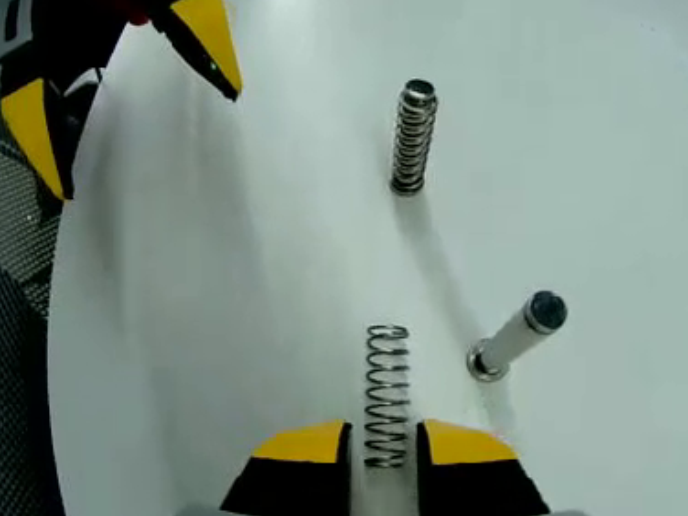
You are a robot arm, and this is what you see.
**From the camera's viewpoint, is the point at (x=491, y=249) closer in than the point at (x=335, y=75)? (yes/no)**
yes

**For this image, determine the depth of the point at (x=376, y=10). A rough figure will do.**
0.27 m

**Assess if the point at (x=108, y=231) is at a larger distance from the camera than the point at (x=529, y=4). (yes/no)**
no

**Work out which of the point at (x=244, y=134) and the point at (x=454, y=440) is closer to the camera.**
the point at (x=454, y=440)

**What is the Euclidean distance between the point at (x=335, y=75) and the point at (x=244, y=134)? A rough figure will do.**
0.07 m

